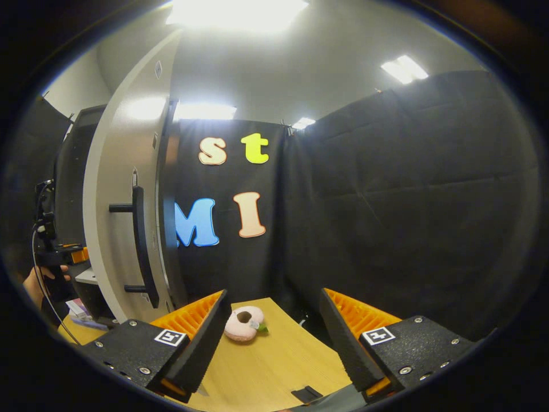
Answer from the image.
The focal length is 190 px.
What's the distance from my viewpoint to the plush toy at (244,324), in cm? 57.1
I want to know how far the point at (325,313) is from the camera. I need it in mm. 116
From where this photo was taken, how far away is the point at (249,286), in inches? 38.1
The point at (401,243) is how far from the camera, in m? 0.571
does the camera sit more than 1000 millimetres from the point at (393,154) Nope
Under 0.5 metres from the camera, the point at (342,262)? Nope
